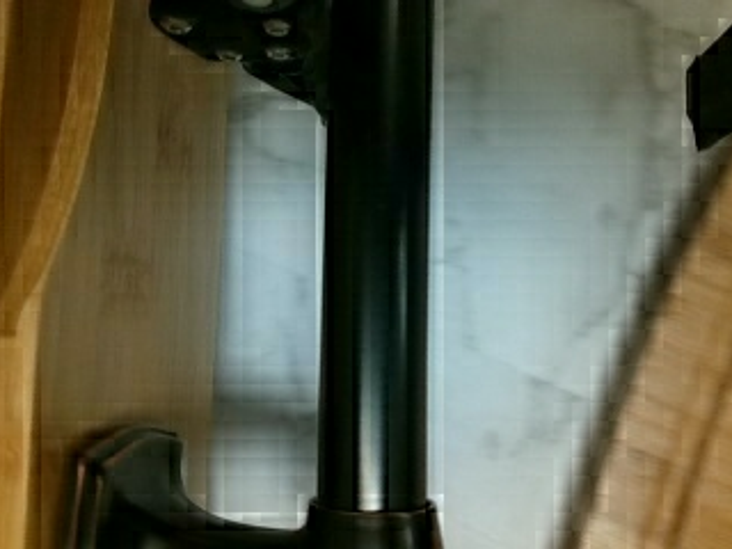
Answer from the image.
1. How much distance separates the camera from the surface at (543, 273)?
About 8.7 in.
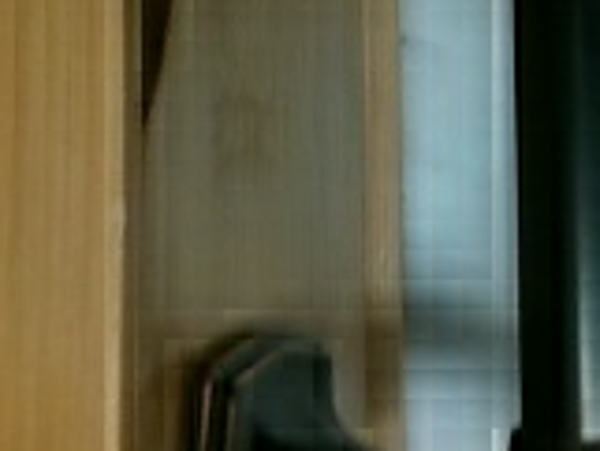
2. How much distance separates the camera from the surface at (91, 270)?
About 4.9 in.
